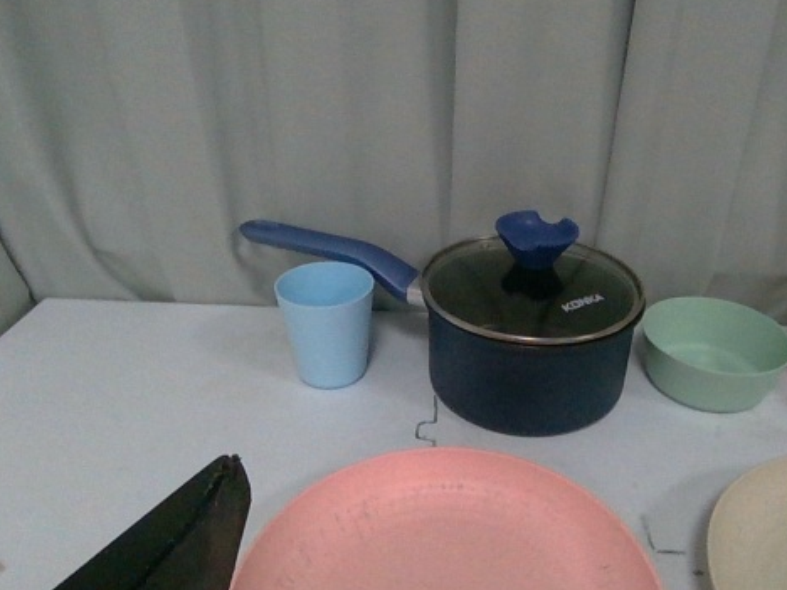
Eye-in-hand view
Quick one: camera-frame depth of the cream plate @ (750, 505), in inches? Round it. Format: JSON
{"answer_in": 17}
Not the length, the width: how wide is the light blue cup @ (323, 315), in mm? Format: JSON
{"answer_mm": 63}
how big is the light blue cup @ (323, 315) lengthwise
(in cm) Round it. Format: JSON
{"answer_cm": 10}
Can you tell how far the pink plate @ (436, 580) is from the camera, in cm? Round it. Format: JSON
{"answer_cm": 39}
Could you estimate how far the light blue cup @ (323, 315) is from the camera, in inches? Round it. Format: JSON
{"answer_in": 20}
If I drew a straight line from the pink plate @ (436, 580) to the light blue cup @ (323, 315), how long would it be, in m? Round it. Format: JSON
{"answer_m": 0.21}
